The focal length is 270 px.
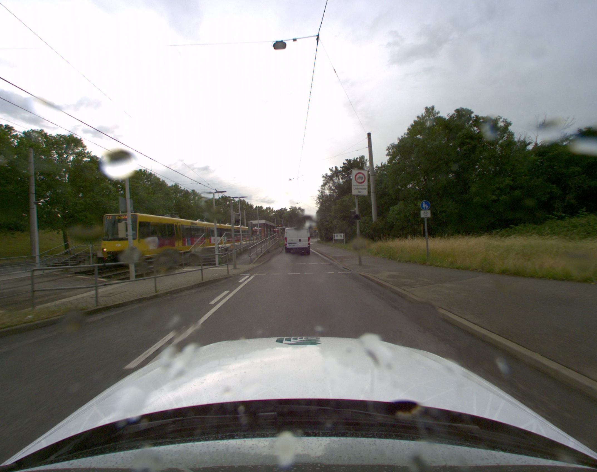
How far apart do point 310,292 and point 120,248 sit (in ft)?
51.1

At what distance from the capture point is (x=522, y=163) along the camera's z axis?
838 inches

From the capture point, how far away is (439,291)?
6141mm

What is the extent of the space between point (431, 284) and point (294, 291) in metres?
3.61

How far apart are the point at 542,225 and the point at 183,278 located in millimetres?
21248

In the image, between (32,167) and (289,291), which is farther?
(32,167)

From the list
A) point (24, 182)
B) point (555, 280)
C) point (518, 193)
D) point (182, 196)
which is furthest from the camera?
point (182, 196)

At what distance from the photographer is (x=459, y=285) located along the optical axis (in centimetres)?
684

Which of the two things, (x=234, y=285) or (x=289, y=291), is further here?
(x=234, y=285)

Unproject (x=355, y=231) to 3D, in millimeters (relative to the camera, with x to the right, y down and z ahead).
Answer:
(6516, -443, 30724)

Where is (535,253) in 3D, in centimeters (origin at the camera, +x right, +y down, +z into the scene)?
(849, 62, 983)

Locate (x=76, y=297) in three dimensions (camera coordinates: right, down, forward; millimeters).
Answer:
(-5721, 1567, 6852)

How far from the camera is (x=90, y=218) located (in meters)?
38.1

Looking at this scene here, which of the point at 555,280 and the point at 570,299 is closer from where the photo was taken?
the point at 570,299

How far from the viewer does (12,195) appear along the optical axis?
29580 millimetres

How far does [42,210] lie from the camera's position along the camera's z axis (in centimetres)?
3118

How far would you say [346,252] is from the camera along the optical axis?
19.6 meters

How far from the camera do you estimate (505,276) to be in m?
7.88

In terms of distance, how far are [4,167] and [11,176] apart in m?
1.30

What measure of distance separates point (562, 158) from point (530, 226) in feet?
21.8

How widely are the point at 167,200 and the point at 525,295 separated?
63.1 metres

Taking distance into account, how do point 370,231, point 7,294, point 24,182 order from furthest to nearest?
point 24,182 → point 370,231 → point 7,294

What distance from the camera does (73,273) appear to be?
13.7m
